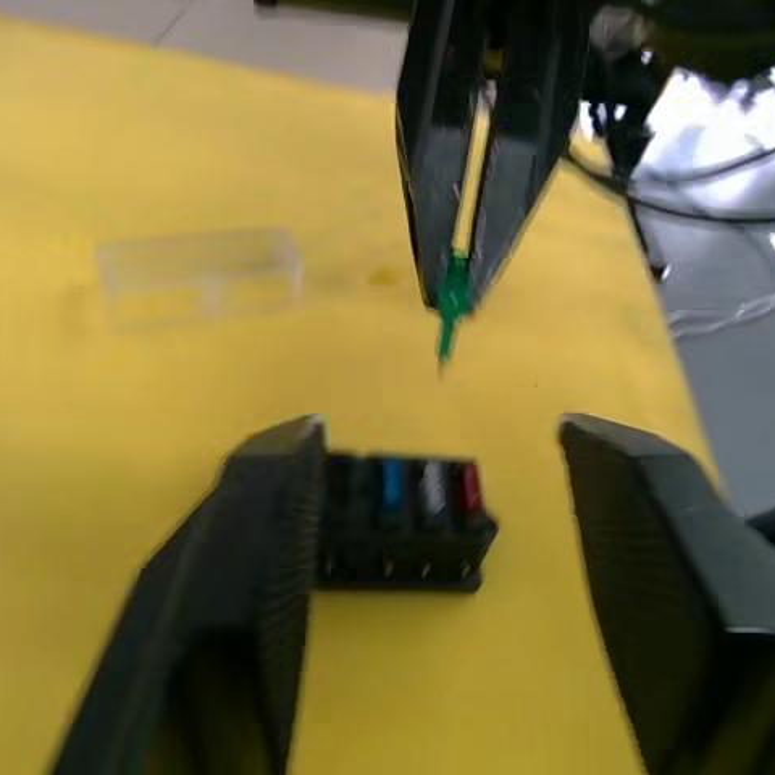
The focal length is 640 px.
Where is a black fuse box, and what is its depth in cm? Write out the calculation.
Position in the image: (406, 520)
Opposite edges: (405, 590), (410, 459)
Size in the image = sqrt((410 - 405)^2 + (590 - 459)^2) = 131 px
True size ≈ 4.5 cm
Depth = focal length * true size / size in the image = 640 * 4.5 / 131 = 22.0 cm
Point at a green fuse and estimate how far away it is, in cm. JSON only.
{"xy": [456, 289], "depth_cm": 10.2}
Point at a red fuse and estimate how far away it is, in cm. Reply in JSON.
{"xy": [470, 477], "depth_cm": 22.5}
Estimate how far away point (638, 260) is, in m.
0.407
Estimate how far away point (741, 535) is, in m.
0.063
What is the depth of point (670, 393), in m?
0.328
